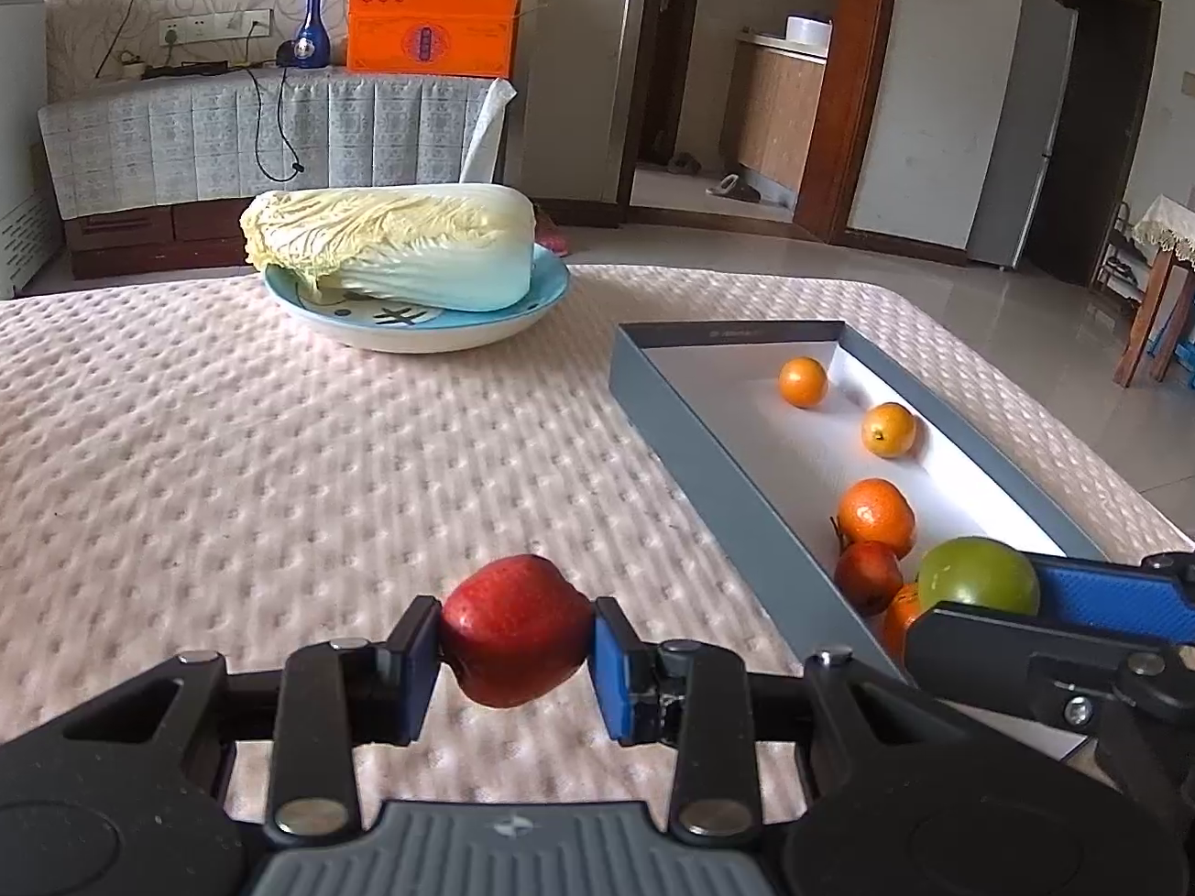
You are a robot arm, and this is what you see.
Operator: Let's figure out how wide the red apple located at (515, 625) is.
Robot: About 0.031 m.
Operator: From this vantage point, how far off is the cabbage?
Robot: 0.400 m.
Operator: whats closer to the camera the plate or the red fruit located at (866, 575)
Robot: Going with the red fruit.
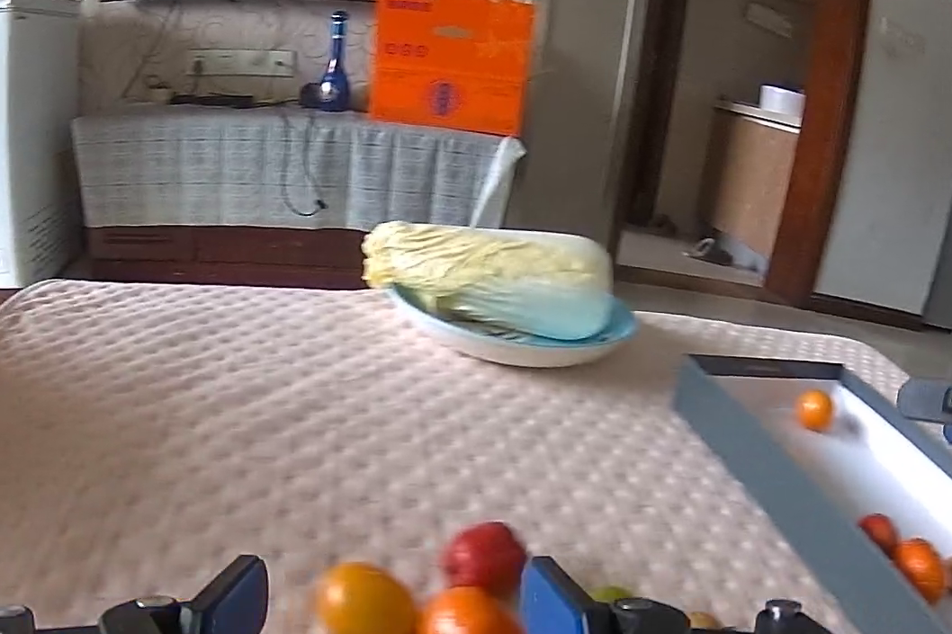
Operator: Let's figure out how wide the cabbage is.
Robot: About 0.071 m.
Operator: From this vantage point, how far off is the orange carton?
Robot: 1.565 m.
